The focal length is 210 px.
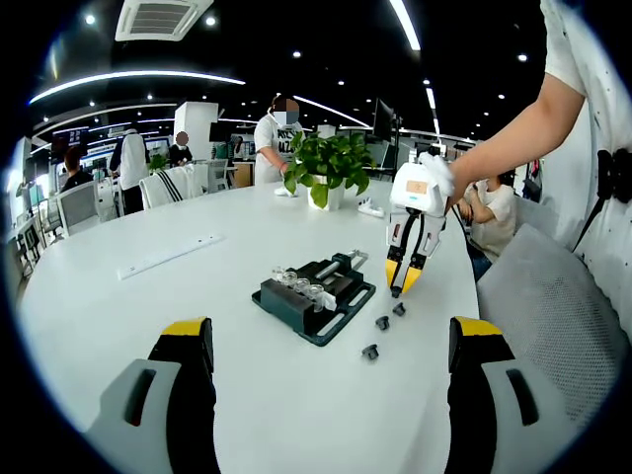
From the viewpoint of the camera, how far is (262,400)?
0.144m

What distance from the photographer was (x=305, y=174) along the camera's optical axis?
0.722m

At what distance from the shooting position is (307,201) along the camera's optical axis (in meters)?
0.918

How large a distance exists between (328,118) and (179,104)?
4.357 m

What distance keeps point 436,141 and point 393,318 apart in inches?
238.93

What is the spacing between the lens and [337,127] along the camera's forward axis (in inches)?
218.77

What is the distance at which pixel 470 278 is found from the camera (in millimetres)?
367

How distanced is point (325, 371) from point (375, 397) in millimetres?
62

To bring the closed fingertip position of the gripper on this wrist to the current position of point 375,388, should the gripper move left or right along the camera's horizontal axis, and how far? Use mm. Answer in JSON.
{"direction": "right", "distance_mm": 47}

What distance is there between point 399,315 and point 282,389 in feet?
0.631

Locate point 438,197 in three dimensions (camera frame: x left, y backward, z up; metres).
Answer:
(-0.138, -0.226, 0.041)

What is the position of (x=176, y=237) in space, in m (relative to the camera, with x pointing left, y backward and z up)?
(0.419, -0.470, -0.016)

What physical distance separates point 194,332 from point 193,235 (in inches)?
20.64

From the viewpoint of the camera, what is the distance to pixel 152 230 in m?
0.492

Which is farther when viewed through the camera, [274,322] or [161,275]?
[161,275]

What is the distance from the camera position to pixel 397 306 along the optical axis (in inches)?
11.07

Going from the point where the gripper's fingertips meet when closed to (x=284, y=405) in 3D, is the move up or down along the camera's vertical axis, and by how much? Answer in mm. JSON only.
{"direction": "down", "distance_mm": 106}

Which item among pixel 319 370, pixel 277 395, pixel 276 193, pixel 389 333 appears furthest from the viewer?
pixel 276 193

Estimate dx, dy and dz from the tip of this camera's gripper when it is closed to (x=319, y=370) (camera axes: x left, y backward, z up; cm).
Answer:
(1.1, -7.2, -9.1)

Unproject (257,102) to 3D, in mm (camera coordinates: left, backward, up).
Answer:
(1898, -4676, 3554)

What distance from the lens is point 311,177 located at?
72.0 centimetres

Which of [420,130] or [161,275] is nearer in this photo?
[161,275]

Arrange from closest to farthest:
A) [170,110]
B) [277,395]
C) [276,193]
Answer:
[277,395]
[276,193]
[170,110]

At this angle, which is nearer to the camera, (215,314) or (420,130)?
(215,314)

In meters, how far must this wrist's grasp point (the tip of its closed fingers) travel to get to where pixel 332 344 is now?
0.135

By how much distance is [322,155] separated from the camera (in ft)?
2.291

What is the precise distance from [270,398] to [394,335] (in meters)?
0.173
